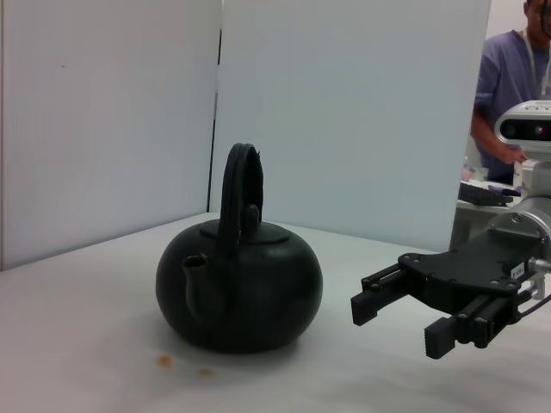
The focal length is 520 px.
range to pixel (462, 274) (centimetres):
34
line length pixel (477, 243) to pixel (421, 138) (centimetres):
42
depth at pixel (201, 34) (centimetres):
80
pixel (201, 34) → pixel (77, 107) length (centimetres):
28
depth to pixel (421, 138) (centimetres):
77
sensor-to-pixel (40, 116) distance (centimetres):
56
